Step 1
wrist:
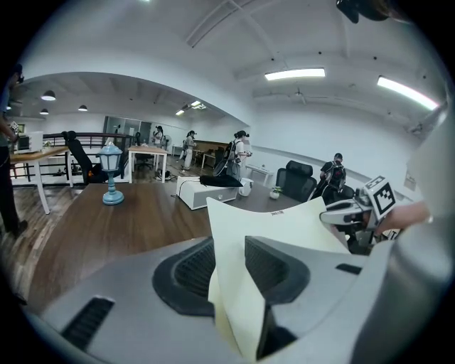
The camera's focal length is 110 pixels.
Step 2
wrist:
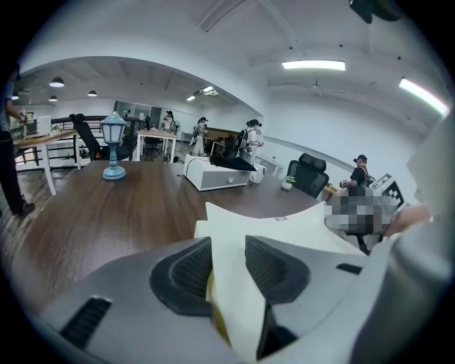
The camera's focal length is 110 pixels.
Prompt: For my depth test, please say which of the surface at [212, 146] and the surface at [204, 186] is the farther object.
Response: the surface at [212, 146]

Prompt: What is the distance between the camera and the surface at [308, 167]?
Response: 1.14 m

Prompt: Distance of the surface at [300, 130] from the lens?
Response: 2.45 m

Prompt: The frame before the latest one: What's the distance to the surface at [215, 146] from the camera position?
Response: 4.77 m

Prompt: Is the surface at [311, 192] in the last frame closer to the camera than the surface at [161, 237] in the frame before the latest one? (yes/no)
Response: no

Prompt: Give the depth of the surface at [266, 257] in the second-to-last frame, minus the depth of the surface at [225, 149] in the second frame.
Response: -3.31 m

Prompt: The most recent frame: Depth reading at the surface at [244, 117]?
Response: 3.78 m

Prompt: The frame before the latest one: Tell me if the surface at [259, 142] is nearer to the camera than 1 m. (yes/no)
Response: no

